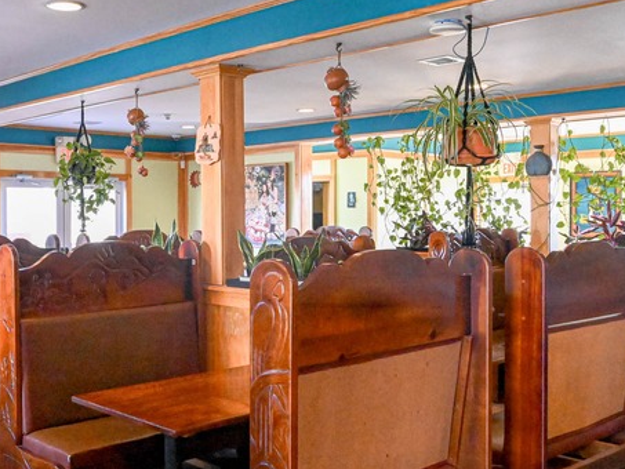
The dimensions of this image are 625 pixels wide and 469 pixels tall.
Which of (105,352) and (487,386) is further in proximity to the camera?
(105,352)

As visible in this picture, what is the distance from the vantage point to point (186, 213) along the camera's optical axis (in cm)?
1086

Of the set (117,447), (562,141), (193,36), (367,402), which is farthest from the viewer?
(562,141)

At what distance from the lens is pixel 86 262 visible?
321cm

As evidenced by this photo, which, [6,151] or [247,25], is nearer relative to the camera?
[247,25]

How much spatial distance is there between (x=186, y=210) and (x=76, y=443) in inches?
319

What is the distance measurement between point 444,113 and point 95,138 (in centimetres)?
717

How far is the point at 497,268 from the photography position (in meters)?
4.22

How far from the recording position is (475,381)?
253 cm

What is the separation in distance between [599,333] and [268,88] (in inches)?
167

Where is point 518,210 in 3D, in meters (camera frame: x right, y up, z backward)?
(1.63, 0.19, -6.33)

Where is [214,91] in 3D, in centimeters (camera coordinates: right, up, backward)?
(-54, 79, -416)

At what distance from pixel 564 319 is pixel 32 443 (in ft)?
7.03

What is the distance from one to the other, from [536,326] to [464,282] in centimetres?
43

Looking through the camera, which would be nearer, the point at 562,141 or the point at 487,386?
the point at 487,386

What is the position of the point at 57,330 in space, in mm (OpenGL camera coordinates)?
(-1070, -403, -3071)

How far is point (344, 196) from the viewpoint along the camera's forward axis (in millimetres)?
11004

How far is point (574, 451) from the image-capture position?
3158 millimetres

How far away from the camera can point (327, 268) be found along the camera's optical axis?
81.6 inches

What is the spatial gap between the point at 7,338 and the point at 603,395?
2.48m

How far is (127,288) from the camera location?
3.39 metres

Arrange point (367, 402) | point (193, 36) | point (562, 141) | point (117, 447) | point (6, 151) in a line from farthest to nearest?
point (6, 151) → point (562, 141) → point (193, 36) → point (117, 447) → point (367, 402)

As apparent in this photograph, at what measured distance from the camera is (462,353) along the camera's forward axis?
252 cm
